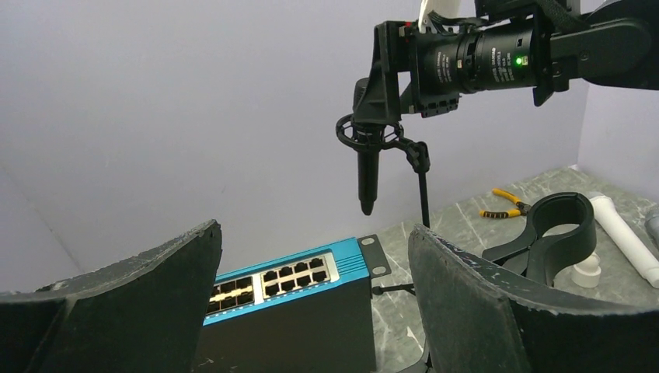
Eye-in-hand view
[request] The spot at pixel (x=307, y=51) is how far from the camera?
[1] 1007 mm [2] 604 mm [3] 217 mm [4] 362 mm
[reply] [2] 604 mm
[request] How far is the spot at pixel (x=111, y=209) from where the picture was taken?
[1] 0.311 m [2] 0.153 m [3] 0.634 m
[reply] [3] 0.634 m
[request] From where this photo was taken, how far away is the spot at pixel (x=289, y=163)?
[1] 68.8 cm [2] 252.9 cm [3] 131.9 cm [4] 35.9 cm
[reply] [1] 68.8 cm
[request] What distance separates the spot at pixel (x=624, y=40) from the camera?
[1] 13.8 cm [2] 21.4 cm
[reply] [2] 21.4 cm
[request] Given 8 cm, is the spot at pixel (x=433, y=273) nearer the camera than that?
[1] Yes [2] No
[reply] [2] No
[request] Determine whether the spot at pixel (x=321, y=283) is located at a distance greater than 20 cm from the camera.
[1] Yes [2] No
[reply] [1] Yes
